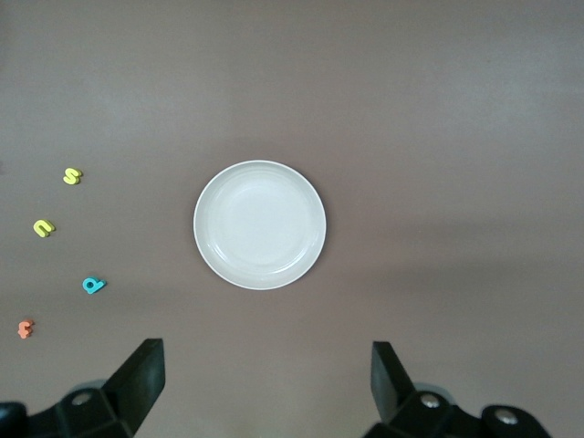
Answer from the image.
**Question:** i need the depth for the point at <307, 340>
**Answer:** It's roughly 588 millimetres from the lens.

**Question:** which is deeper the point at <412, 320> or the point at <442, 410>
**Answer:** The more distant is the point at <412, 320>.

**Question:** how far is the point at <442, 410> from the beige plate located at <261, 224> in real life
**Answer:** About 460 millimetres apart.

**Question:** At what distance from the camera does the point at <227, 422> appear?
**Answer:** 620 millimetres or so.

